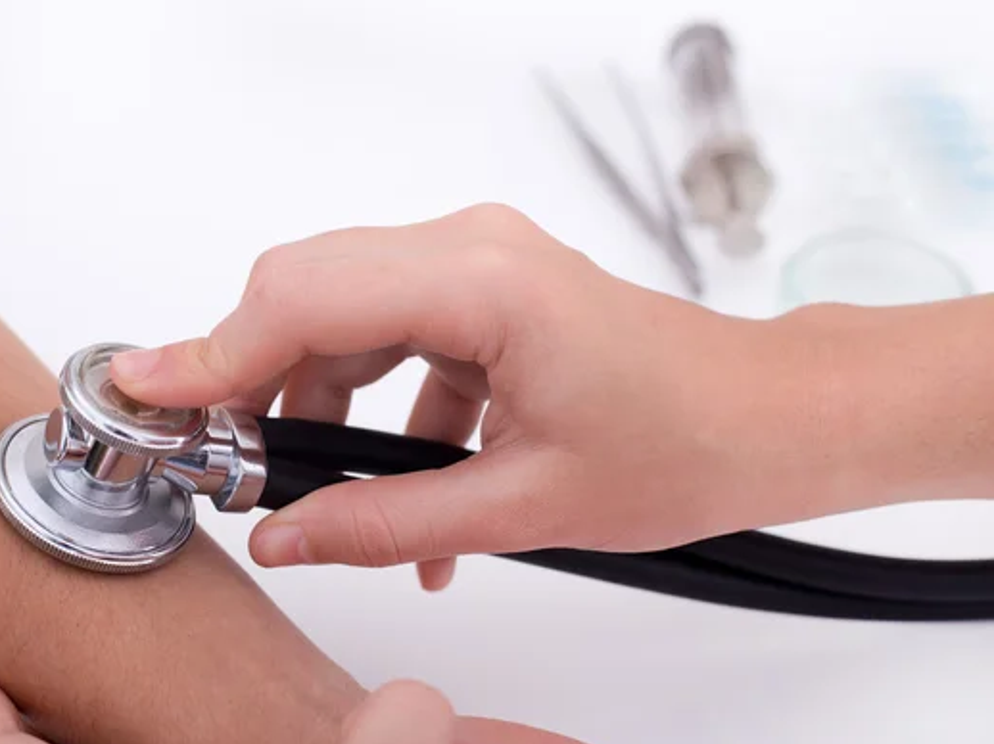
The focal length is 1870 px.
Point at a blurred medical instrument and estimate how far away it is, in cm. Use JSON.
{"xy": [718, 140], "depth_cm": 62.8}
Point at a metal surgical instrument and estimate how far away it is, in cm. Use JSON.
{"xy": [622, 186], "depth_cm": 64.5}
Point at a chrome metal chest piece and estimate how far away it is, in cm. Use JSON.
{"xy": [119, 470], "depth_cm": 43.5}
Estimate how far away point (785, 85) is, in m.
0.68
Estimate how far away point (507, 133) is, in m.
0.66
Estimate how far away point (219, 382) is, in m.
0.42
